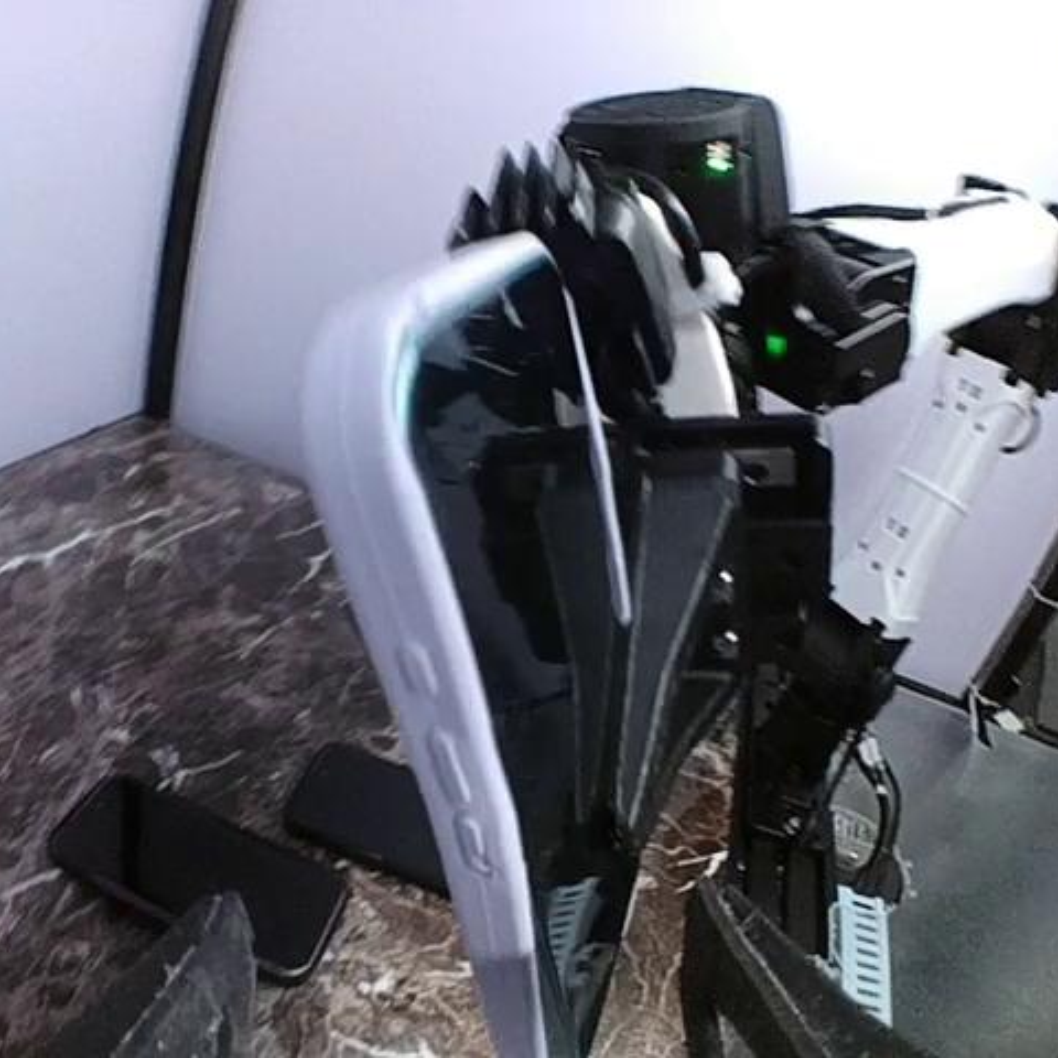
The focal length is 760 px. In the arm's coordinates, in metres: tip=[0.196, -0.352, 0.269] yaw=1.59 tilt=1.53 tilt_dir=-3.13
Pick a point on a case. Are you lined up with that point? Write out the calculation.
Case: at (424, 662)
Spot straight below the gripper: (469, 933)
Error right in the image ≈ -0.015 m
Error up in the image ≈ 0.004 m
Image right, in the arm's axes = (cos(yaw), sin(yaw)) = (cos(1.59), sin(1.59)) = (-0.019, 1.000)
Image up, in the arm's axes = (-sin(yaw), cos(yaw)) = (-1.000, -0.019)
Move = error right × image right + error up × image up = -0.015 × (-0.019, 1.000) + 0.004 × (-1.000, -0.019) = (-0.004, -0.015) m
Goal = tip + move = (0.196, -0.352) + (-0.004, -0.015) = (0.192, -0.367) m
Length of the move = √((-0.004)² + (-0.015)²) = 0.016 m
Lined up (within 0.02 m)? 0.016 < 0.02, so yes
